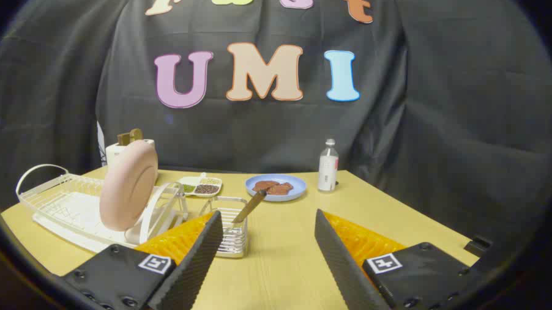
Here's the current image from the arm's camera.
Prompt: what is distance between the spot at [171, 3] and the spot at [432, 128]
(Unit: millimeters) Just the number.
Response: 1640

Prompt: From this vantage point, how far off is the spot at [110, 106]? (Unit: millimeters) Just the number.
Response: 764

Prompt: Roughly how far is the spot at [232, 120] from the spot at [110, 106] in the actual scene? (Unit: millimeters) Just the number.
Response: 702

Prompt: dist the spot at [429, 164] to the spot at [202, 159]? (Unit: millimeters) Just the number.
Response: 1163

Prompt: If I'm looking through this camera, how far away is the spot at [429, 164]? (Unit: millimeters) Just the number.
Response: 820

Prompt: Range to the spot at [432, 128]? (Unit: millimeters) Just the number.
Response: 800

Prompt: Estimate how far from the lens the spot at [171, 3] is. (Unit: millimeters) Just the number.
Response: 670

